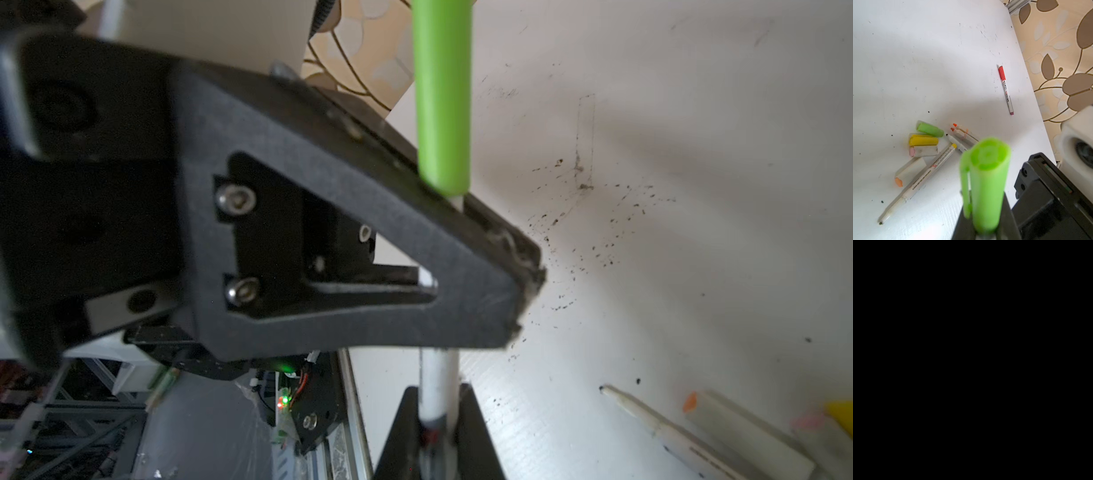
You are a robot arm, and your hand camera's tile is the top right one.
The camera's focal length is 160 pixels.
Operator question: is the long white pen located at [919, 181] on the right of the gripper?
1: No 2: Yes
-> 1
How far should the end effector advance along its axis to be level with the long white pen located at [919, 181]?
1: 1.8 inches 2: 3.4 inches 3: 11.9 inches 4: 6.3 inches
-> 2
